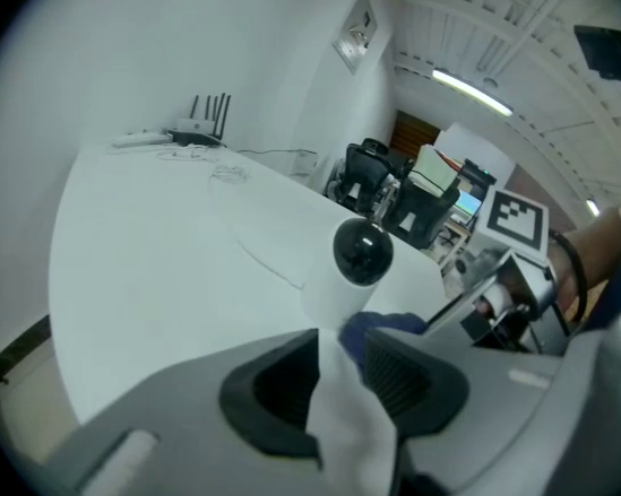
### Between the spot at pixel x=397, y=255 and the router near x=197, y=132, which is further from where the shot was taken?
The router near x=197, y=132 sits farther back.

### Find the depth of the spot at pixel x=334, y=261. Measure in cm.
Somewhere near 13.3 cm.

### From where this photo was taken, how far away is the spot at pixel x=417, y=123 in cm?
Depth: 308.2 cm.

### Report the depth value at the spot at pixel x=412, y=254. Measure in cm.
About 38.6 cm.

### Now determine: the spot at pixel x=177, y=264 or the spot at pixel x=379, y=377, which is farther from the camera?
That would be the spot at pixel x=177, y=264.

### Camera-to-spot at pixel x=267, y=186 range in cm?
43.4 cm.

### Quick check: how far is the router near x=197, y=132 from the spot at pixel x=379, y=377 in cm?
That's roughly 83.7 cm.

